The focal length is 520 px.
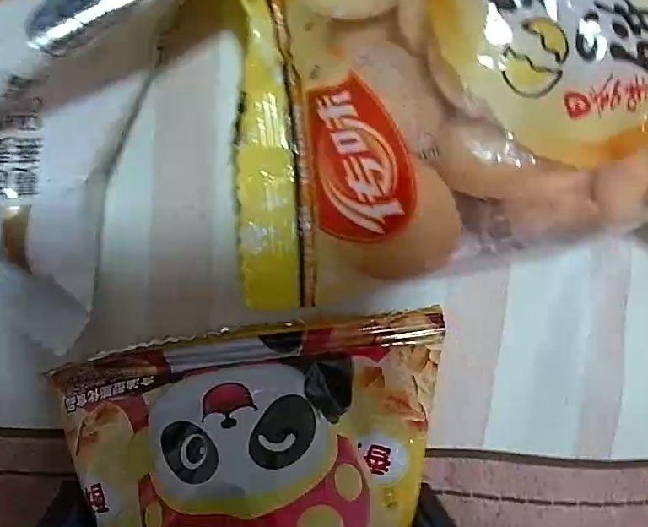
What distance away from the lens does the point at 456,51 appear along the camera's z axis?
84 millimetres

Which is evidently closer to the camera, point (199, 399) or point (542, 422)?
point (199, 399)

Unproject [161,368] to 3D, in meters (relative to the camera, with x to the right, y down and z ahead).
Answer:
(-0.026, 0.017, 0.079)

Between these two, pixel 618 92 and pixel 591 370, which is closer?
pixel 618 92

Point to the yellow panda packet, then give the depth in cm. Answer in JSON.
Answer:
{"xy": [258, 524], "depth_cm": 7.2}

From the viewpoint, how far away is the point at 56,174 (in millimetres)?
82

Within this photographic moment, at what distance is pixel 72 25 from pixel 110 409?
6.8 centimetres

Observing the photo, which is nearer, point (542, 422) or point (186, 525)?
point (186, 525)

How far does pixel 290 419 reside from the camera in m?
0.077

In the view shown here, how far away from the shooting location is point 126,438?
0.253ft

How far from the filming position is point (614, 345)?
117 mm

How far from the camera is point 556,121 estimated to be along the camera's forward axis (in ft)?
0.288

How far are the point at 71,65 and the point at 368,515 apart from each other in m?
0.093

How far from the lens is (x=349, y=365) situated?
0.082 metres

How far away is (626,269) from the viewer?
11.9 cm

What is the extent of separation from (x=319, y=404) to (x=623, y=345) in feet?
0.288

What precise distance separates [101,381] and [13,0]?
0.074 metres

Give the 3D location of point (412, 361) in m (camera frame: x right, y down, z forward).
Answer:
(0.015, 0.016, 0.084)
